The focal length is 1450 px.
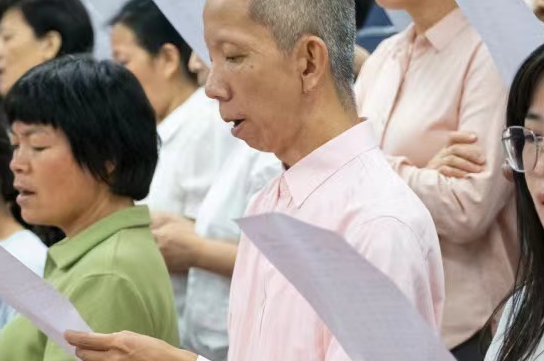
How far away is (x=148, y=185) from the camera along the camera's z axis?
7.46 feet

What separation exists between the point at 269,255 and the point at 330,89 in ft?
1.69

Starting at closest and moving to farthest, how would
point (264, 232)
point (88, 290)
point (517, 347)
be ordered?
point (264, 232) < point (517, 347) < point (88, 290)

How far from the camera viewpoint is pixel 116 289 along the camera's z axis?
2.06 metres

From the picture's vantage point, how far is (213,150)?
10.0 feet

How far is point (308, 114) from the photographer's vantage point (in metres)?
1.74

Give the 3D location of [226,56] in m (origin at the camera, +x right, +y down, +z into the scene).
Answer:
(-0.05, -0.15, 1.73)

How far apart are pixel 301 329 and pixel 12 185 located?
117 cm

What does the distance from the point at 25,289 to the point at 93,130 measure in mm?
549

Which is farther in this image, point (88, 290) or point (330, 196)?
point (88, 290)

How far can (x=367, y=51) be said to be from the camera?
129 inches

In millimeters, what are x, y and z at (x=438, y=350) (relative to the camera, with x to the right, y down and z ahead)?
(139, 142, 1218)

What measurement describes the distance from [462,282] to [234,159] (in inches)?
25.1

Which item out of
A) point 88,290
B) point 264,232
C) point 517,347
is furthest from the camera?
point 88,290

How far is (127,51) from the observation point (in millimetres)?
3276

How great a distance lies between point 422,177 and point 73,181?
52cm

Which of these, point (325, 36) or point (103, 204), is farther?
point (103, 204)

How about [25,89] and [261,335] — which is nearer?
[261,335]

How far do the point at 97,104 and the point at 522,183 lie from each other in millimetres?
852

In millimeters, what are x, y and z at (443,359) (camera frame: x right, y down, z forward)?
(144, 150, 1223)

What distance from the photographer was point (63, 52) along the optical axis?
3537 mm

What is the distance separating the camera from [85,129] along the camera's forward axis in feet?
7.18

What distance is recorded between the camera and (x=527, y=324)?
60.3 inches
